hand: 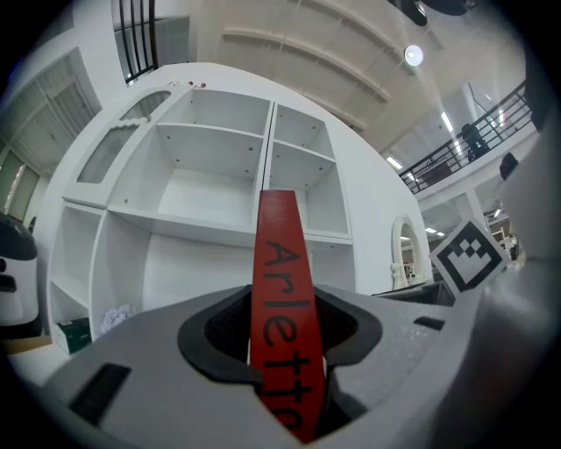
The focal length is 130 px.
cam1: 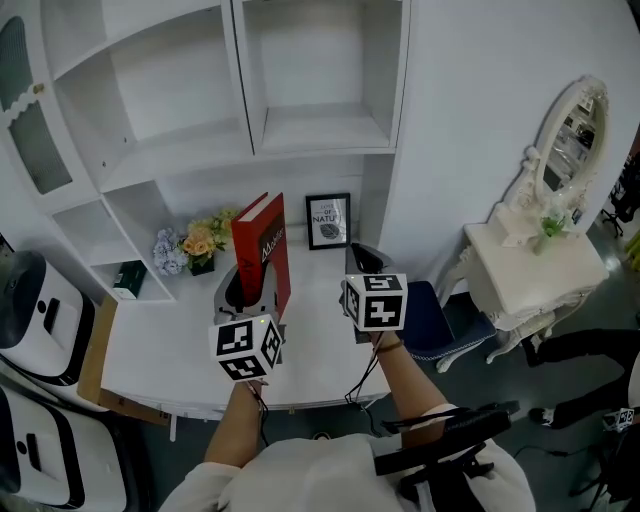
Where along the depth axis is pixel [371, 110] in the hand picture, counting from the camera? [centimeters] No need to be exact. 330
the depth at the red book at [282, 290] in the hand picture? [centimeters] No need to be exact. 9
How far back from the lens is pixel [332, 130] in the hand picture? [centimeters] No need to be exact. 113
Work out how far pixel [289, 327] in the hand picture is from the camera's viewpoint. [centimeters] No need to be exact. 8
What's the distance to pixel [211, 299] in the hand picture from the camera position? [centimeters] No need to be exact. 8
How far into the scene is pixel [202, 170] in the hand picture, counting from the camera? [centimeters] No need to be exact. 55
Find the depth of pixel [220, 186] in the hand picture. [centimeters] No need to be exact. 56
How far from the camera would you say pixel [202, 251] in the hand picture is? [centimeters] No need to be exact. 46
